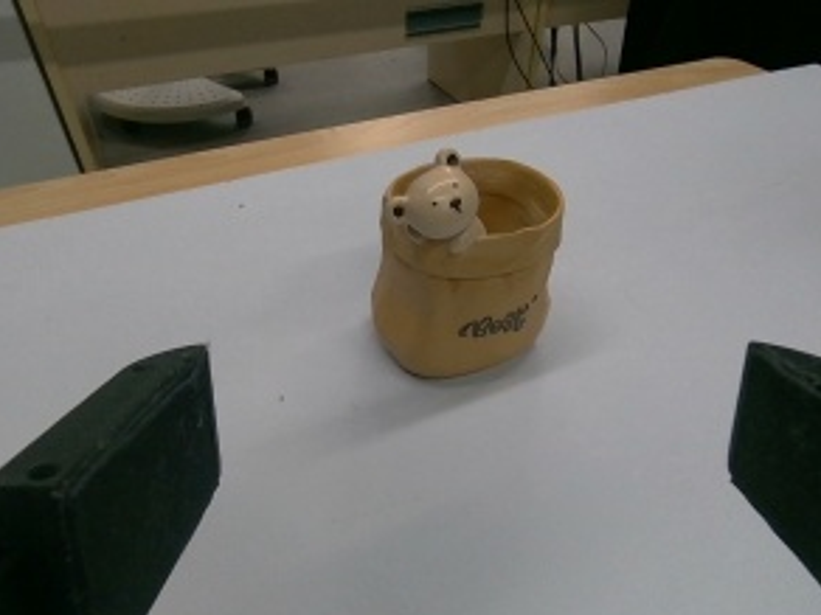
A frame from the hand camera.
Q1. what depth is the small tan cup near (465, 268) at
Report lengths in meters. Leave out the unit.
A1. 0.244

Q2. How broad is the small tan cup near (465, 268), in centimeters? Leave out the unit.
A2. 7.3

